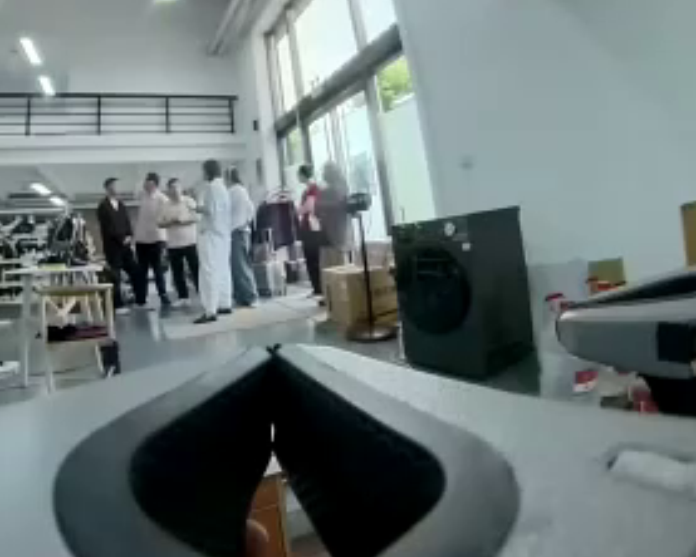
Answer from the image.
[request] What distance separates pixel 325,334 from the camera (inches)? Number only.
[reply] 127.9
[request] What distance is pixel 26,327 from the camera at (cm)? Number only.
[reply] 193.4
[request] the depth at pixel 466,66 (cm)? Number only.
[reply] 238.9
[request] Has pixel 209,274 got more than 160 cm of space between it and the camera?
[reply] Yep
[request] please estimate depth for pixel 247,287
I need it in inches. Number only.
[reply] 174.1
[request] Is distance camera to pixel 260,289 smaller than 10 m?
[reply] Yep
